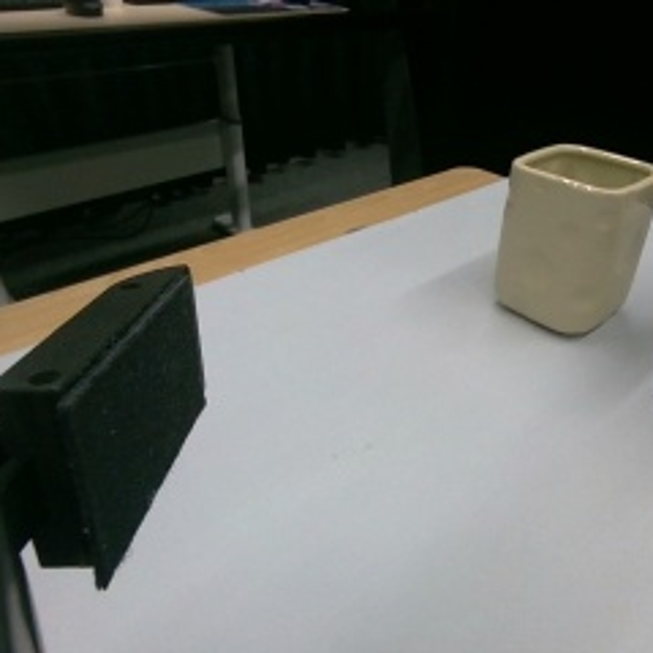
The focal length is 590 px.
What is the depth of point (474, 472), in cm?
30.5
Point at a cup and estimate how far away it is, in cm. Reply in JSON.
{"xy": [572, 238], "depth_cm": 36.9}
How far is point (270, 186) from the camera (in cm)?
237.2
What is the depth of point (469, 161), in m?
1.449
